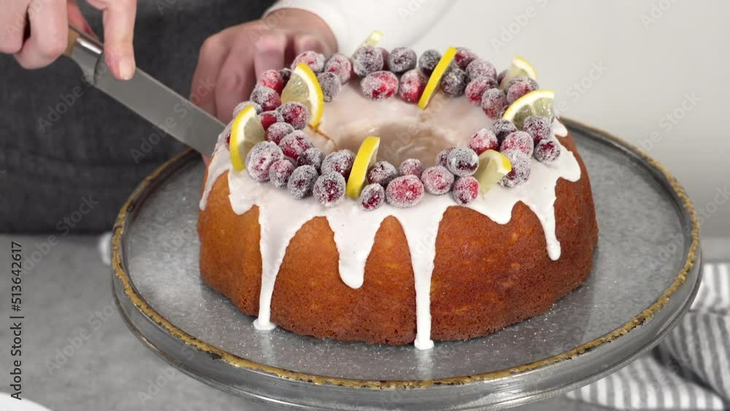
What does the bundt cake measure across?
a) 24 centimeters
b) 142 centimeters
c) 44 centimeters
d) 79 centimeters

a) 24 centimeters

